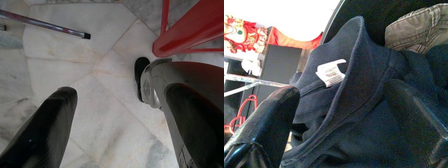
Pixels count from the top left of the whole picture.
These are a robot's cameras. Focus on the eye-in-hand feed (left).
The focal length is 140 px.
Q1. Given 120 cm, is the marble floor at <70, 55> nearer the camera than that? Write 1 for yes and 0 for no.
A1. 1

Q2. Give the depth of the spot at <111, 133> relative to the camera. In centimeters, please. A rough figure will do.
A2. 66

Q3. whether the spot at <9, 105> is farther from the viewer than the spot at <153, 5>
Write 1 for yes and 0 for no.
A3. 1

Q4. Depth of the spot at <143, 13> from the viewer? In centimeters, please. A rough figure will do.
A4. 58

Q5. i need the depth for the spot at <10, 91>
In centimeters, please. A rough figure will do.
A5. 67

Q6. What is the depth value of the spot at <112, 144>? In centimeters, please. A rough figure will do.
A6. 67

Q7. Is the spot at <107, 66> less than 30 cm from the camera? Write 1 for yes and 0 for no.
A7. 0

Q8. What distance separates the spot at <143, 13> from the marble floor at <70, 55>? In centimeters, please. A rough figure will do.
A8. 35

